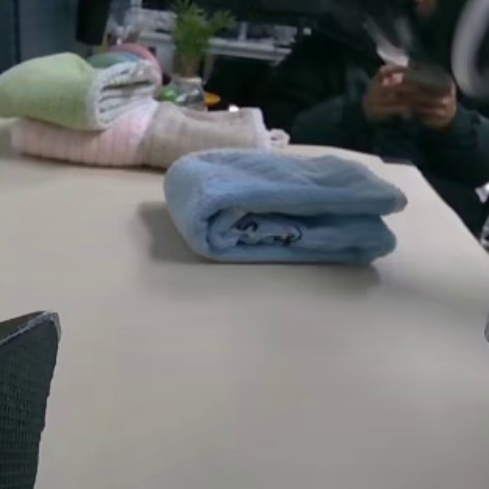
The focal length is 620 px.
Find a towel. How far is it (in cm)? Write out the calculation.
Location: (242, 205)
Edges: (167, 205), (401, 208)
Size in the image = √((401 - 167)² + (208 - 205)²) = 234 px
Actual size ≈ 16.0 cm
Depth = focal length × actual size / size in the image = 620 × 16.0 / 234 = 42.4 cm
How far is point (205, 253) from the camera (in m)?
0.400
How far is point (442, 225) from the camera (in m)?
0.522
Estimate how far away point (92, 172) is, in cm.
56.2
